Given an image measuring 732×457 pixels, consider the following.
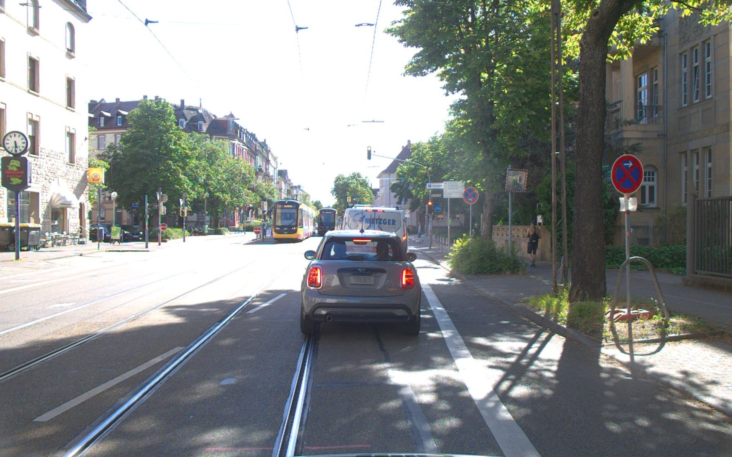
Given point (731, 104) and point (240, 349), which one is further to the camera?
point (731, 104)

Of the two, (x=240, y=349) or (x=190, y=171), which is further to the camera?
(x=190, y=171)

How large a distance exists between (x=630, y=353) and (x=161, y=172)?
2341 inches

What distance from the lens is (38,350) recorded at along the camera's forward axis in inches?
299

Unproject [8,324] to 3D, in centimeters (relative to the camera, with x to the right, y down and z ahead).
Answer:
(-574, 150, 974)

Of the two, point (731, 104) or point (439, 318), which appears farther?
point (731, 104)

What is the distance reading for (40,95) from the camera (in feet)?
120

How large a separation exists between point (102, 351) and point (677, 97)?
25790 millimetres

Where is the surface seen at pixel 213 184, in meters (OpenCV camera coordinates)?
(-18.59, -4.56, 72.29)

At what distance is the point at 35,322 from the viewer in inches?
383

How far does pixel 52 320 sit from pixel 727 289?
13534mm

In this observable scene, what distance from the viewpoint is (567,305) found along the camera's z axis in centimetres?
1052

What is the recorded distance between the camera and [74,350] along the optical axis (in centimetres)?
753

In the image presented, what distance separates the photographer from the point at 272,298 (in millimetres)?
12674

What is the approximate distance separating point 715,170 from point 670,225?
8.43 ft

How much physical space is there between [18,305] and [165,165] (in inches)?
1937

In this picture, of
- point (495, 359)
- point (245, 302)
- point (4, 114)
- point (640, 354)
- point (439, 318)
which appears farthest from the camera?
point (4, 114)

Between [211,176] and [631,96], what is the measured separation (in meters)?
53.8

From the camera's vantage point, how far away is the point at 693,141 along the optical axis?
2515cm

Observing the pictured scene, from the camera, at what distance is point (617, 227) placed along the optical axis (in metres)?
27.5

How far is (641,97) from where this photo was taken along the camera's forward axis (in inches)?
1247

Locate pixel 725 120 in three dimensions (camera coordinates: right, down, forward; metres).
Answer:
(13.25, -3.71, 23.07)

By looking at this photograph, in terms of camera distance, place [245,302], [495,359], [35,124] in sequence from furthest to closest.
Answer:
1. [35,124]
2. [245,302]
3. [495,359]
